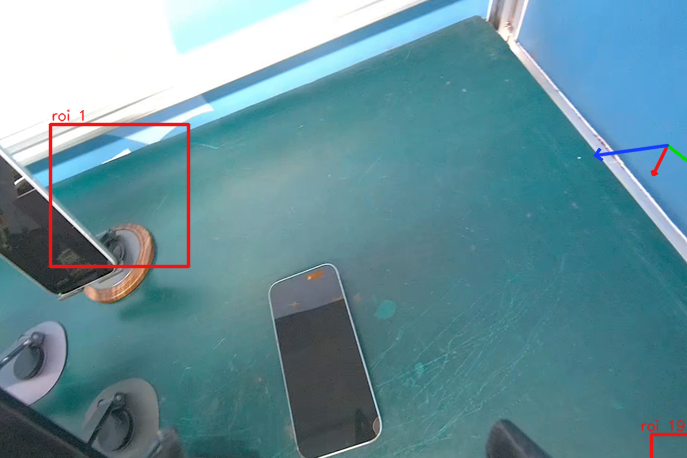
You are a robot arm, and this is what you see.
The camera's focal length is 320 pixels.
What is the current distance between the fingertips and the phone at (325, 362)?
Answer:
18.5 centimeters
